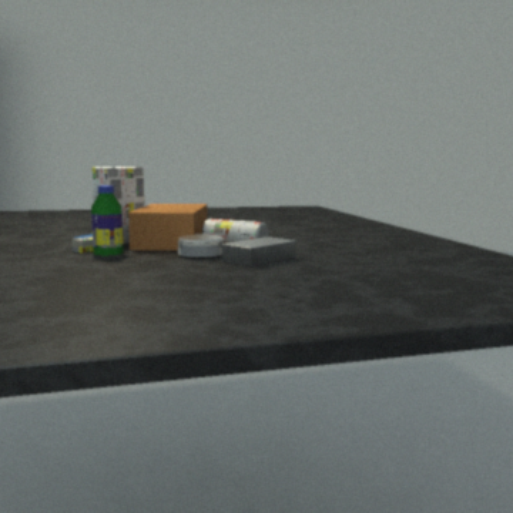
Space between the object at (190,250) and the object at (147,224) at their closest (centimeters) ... 2
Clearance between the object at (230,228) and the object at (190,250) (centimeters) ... 7
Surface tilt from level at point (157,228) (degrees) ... 90
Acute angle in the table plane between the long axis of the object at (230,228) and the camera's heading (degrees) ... 61
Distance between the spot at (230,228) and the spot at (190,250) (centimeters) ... 15
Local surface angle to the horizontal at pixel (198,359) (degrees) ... 89
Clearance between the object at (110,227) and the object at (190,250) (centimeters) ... 11
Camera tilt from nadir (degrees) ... 80
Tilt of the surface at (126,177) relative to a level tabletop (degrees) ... 90
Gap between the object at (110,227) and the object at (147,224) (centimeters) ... 2
